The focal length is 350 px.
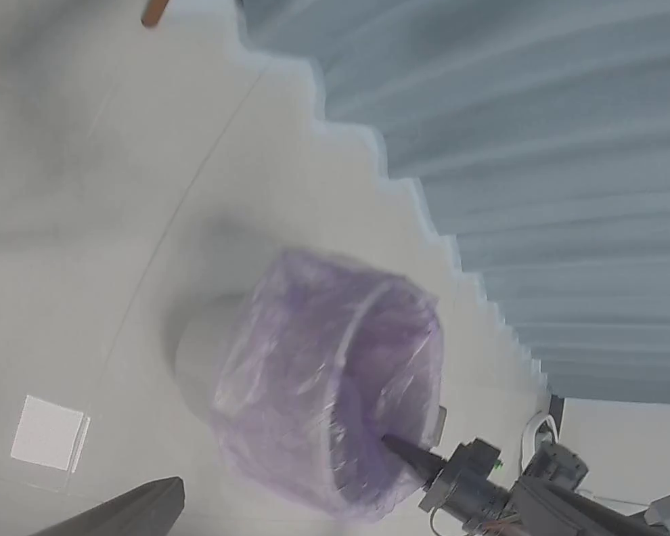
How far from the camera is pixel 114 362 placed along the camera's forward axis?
40.0 centimetres

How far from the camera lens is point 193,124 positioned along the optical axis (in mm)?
512

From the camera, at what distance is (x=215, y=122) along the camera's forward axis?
53.9 cm

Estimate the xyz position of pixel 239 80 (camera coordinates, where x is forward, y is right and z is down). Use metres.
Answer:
(0.575, -0.166, -0.330)

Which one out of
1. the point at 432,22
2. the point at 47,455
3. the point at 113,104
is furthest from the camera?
the point at 432,22

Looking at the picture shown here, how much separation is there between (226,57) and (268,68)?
89mm

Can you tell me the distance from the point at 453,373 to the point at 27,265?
1043 mm

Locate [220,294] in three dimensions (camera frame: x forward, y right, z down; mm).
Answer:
(519, -174, 38)

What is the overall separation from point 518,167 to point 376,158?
1.053 ft

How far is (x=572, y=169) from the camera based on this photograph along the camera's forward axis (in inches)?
25.21

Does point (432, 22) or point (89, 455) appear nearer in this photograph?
point (89, 455)

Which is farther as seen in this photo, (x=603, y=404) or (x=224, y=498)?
(x=603, y=404)

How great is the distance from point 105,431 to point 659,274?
4.088 feet

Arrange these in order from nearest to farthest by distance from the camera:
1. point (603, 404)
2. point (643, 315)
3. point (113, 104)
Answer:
point (113, 104) < point (643, 315) < point (603, 404)

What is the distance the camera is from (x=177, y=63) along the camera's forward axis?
0.496 metres

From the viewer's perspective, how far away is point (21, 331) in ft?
1.067

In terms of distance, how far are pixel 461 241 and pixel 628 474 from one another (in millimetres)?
1820

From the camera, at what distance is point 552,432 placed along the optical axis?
1674 mm

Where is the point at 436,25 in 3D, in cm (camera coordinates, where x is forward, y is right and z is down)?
(49.1, 15.5, -38.7)

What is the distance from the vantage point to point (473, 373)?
3.608ft

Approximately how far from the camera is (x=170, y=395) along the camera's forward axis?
445 millimetres

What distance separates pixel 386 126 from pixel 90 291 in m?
0.655

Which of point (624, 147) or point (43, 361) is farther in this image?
point (624, 147)
